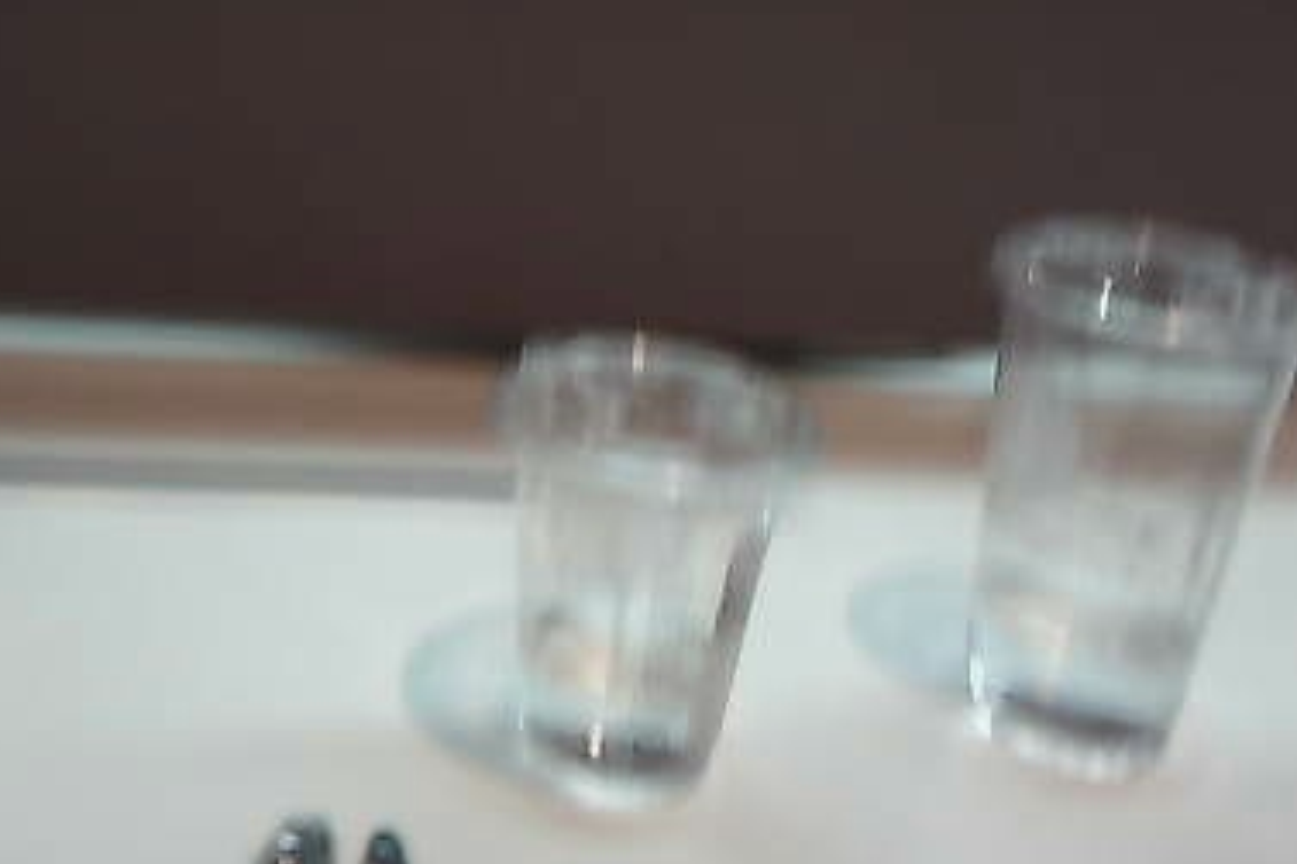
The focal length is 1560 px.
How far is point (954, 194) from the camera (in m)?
0.770
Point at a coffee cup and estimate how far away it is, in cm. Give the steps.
Pixel: (638, 555)
Edges: (602, 777), (657, 340)
Span in pixels = sqrt((657 - 602)**2 + (777 - 340)**2) = 440 px
Physical span ~ 13.2 cm
Depth = focal length * physical span / span in pixels = 1560 * 13.2 / 440 = 46.8 cm
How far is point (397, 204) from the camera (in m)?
0.756
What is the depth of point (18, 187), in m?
0.742
